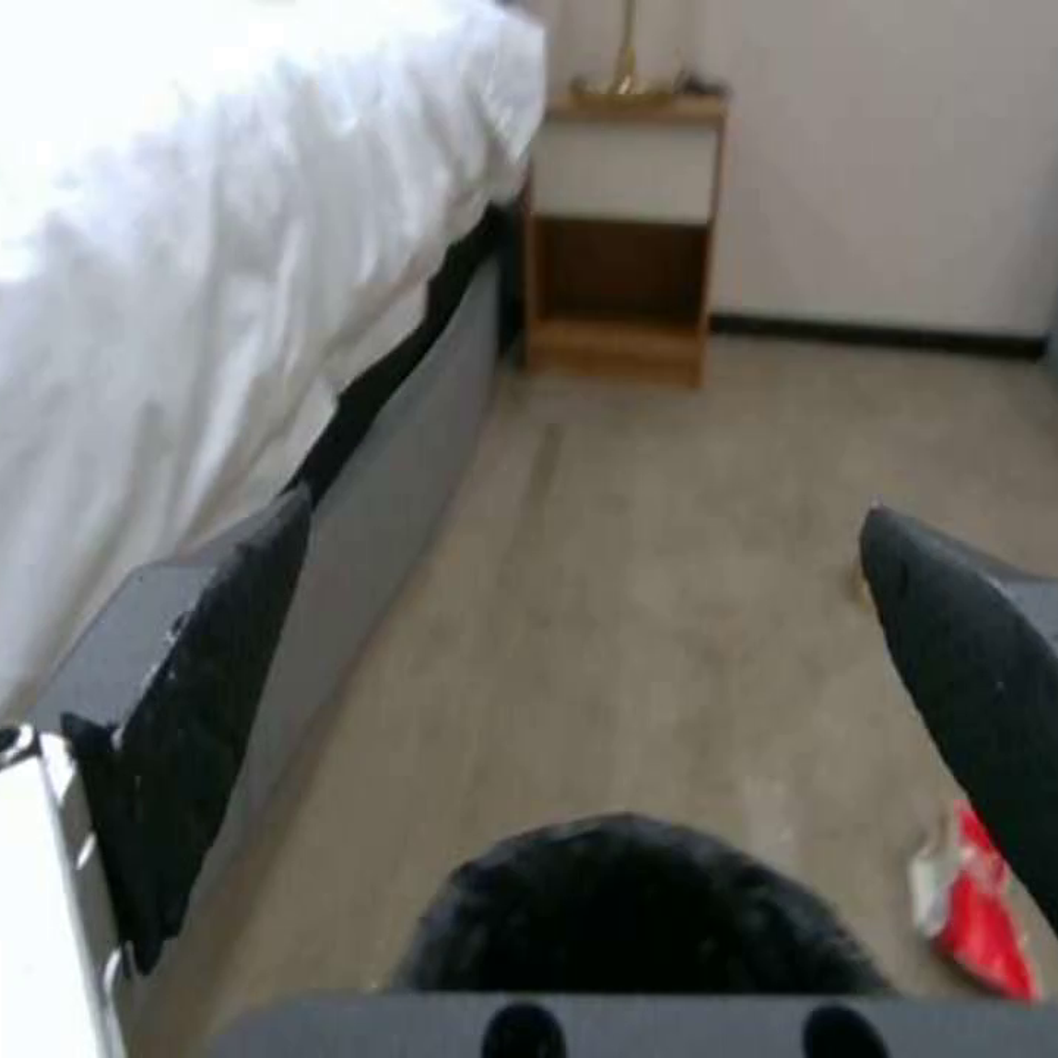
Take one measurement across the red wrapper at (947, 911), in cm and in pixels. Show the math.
Physical size ≈ 9.0 cm
Edge pixels: (911, 921), (1008, 896)
Size in pixels = √((1008 - 911)² + (921 - 896)²) = 100 px
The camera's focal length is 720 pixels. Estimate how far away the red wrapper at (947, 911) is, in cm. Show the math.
Distance = focal length · physical size / size in pixels = 720 · 9.0 / 100 = 64.8 cm
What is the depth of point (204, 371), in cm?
49.7
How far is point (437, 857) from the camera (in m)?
0.73
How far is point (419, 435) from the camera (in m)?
1.05
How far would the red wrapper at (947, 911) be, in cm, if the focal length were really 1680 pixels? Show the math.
Distance = focal length · physical size / size in pixels = 1680 · 9.0 / 100 = 151.2 cm
